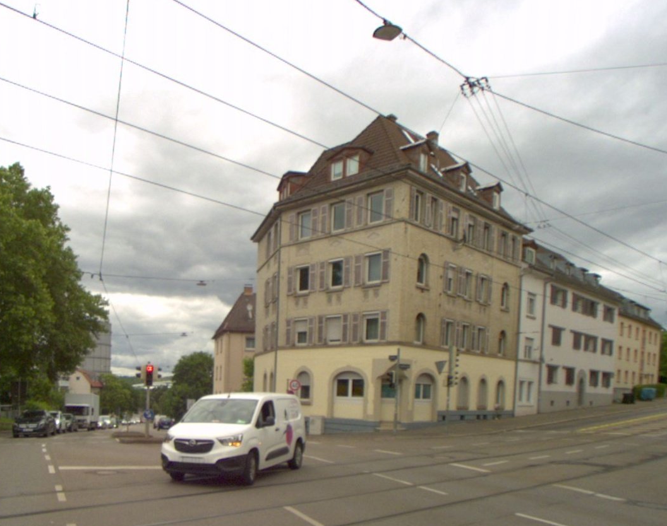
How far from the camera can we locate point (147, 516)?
24.7 feet

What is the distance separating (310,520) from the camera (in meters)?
8.10

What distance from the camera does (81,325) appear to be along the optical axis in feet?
141

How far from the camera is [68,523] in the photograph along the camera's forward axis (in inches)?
271

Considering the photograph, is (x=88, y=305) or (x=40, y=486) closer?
(x=40, y=486)

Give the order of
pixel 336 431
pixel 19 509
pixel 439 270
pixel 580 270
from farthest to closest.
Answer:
pixel 580 270 → pixel 439 270 → pixel 336 431 → pixel 19 509

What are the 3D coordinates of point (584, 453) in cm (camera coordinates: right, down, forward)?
(830, 653, 2121)

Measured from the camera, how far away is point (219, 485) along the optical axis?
10.8 metres

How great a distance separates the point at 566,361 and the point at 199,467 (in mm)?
43831

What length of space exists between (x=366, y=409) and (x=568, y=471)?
15.7 metres

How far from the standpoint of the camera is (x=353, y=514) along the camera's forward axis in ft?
28.8

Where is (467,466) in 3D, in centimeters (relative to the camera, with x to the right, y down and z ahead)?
(357, 545, 1606)

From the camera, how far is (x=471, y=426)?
3396 centimetres

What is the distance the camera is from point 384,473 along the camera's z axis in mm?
13892

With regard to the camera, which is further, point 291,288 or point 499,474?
point 291,288

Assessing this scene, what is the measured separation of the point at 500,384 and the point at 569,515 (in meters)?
30.7

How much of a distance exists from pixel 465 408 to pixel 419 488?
2486 cm

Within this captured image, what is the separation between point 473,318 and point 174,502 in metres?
30.2

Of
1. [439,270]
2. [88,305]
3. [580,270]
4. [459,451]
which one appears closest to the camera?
[459,451]

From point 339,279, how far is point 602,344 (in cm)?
3100

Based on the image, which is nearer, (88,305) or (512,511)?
(512,511)

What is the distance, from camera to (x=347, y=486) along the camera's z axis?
11504 mm

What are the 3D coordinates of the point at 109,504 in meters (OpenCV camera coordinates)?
(-3.57, 3.80, 8.32)
